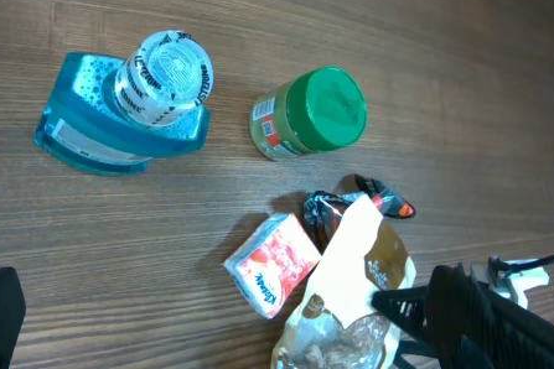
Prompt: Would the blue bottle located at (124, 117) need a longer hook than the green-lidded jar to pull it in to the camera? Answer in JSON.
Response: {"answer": "no"}

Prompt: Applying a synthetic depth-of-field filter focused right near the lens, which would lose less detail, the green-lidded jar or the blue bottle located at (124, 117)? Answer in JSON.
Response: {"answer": "the blue bottle"}

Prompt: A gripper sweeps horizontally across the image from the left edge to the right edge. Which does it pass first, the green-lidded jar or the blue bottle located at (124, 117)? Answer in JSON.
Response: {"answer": "the blue bottle"}

